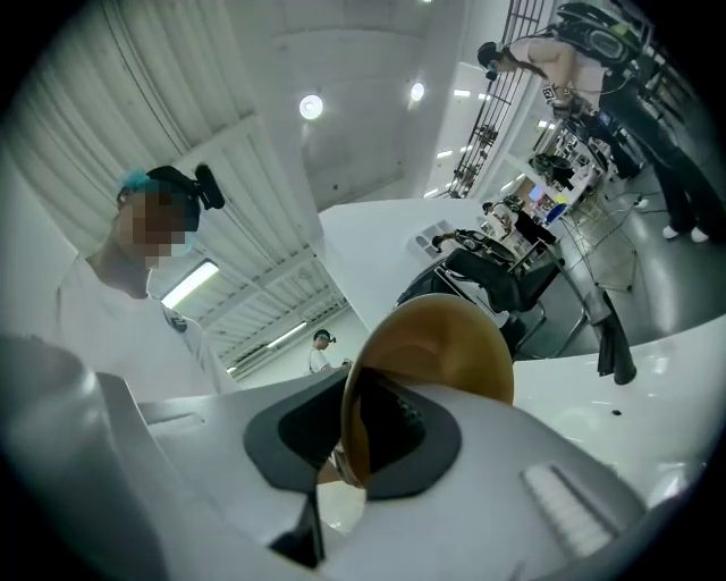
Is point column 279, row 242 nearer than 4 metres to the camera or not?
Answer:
yes
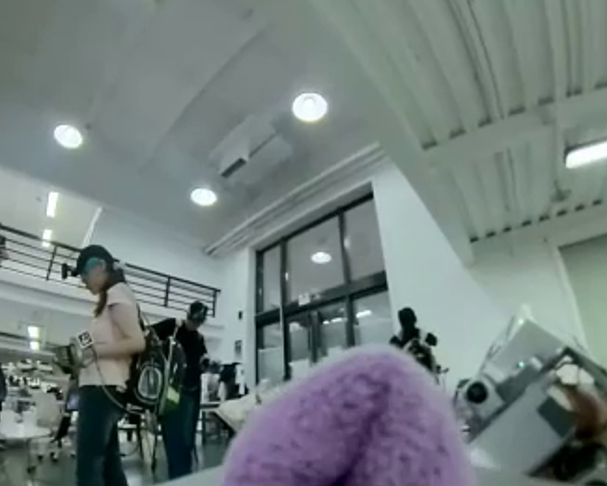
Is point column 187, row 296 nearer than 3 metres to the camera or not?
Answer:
no
